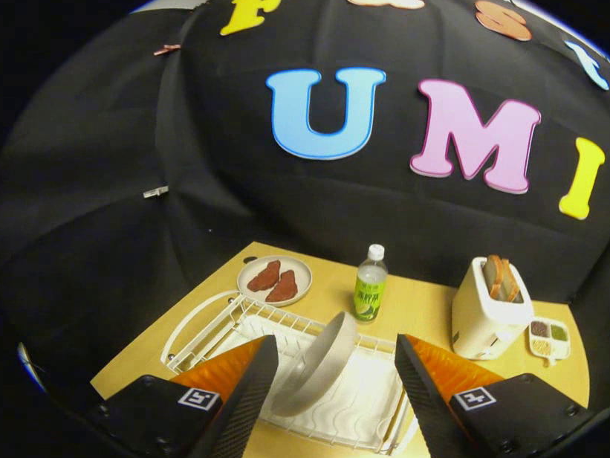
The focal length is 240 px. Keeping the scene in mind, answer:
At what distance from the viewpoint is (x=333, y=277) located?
662mm

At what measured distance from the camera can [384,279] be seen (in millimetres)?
439

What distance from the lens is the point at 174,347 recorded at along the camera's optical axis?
1.356ft

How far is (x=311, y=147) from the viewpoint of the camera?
2.112 ft

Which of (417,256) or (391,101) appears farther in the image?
(417,256)

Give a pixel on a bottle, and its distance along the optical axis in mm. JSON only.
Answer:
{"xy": [370, 284], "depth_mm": 436}

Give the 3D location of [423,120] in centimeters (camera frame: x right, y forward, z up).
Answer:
(27.9, 50.0, 31.8)

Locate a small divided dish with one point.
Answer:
(549,339)

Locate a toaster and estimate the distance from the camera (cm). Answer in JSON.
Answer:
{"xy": [486, 314], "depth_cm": 30.4}

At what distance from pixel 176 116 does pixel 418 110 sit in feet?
2.77

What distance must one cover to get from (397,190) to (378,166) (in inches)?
3.57

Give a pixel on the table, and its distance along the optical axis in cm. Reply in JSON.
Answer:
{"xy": [425, 305], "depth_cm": 52.8}

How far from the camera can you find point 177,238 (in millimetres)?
978

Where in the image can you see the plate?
(319, 364)

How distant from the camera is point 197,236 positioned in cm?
98.3

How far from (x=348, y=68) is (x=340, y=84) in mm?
58

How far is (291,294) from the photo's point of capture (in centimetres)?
57.2

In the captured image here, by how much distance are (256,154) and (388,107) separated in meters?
0.41

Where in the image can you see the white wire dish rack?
(347, 402)

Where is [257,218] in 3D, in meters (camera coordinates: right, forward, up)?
(-0.169, 0.849, 0.042)

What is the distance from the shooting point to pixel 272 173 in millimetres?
732

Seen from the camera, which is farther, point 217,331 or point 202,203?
point 202,203
